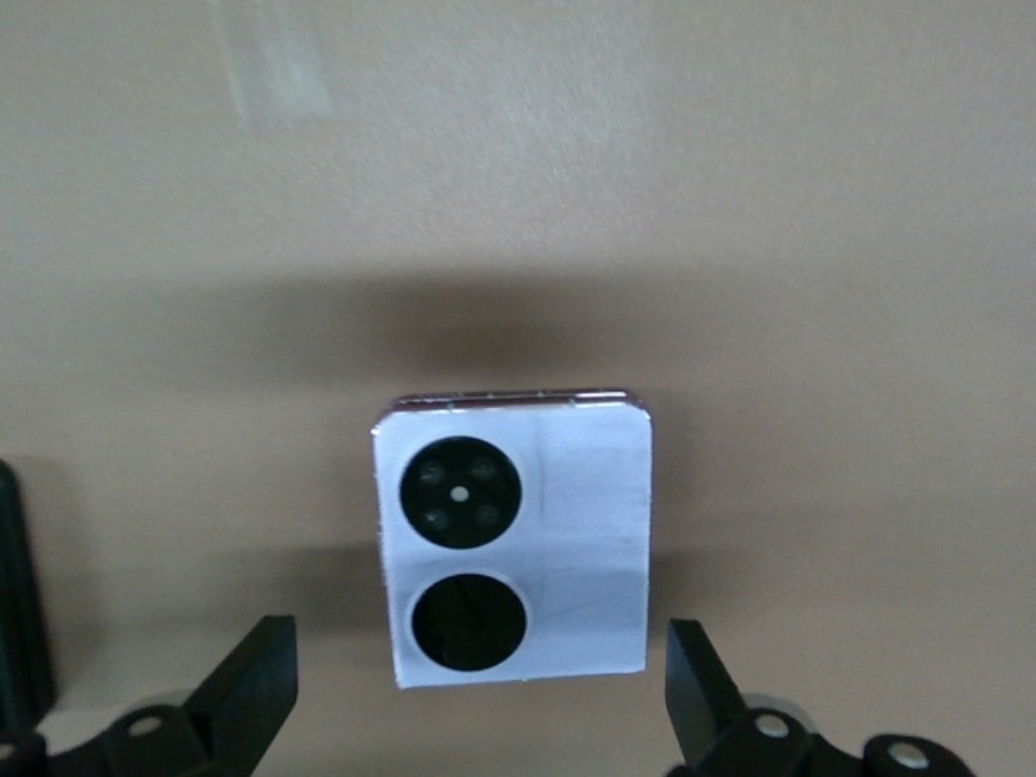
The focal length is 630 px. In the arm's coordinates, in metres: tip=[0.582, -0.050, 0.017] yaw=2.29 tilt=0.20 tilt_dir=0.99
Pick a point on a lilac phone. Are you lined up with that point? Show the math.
Lilac phone: pixel (517, 534)
Spot straight below the gripper: (483, 610)
Error right in the picture ~ 0.010 m
Error up in the picture ~ 0.022 m
Picture right, in the arm's axes = (cos(yaw), sin(yaw)) = (cos(2.29), sin(2.29)) = (-0.659, 0.752)
Picture up, in the arm's axes = (-sin(yaw), cos(yaw)) = (-0.752, -0.659)
Move = error right * picture right + error up * picture up = 0.010 * (-0.659, 0.752) + 0.022 * (-0.752, -0.659) = (-0.023, -0.007) m
Goal = tip + move = (0.582, -0.050) + (-0.023, -0.007) = (0.559, -0.057) m
Length of the move = sqrt((-0.023)**2 + (-0.007)**2) = 0.024 m
Lined up (within 0.02 m)? 0.024 >= 0.02, so no
